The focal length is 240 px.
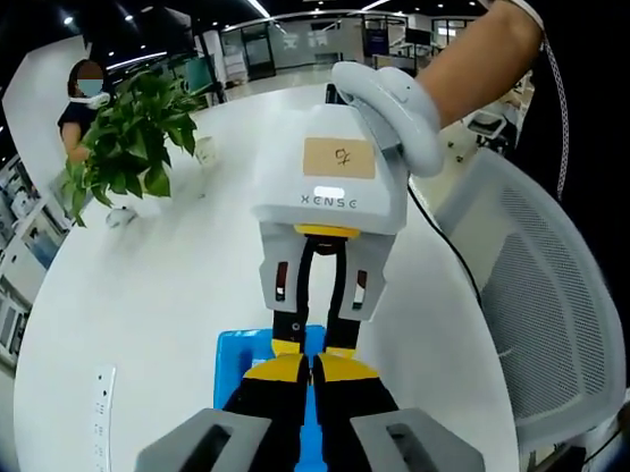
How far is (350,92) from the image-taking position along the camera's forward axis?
0.091 m

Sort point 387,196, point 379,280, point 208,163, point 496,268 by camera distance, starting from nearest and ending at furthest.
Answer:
1. point 387,196
2. point 379,280
3. point 496,268
4. point 208,163

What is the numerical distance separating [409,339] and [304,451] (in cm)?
18.2

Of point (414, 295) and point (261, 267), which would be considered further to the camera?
point (414, 295)

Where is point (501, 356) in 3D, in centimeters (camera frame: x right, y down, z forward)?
(29.2, 18.3, 25.3)

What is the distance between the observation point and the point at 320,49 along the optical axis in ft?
14.747

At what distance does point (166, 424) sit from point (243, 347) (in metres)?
0.167

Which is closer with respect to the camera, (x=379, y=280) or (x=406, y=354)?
(x=379, y=280)

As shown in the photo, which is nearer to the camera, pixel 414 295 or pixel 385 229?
pixel 385 229

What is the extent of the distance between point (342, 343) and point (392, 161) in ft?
0.392

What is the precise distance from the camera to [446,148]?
2033mm

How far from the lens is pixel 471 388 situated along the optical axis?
19.9 cm

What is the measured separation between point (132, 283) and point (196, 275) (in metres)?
0.164

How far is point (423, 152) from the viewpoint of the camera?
8.6cm

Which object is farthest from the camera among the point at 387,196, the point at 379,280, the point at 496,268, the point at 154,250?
the point at 154,250

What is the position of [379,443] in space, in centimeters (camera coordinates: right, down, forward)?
(1.6, 4.9, 4.0)

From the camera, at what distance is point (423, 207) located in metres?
0.425

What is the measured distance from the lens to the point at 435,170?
9.2 cm

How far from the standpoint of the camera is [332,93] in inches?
4.67

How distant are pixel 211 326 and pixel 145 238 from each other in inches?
12.51

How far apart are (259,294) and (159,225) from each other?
13.61 inches

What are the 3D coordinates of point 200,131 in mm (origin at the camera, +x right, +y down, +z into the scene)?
(-541, -507, 975)

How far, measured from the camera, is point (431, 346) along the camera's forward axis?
25.0 cm
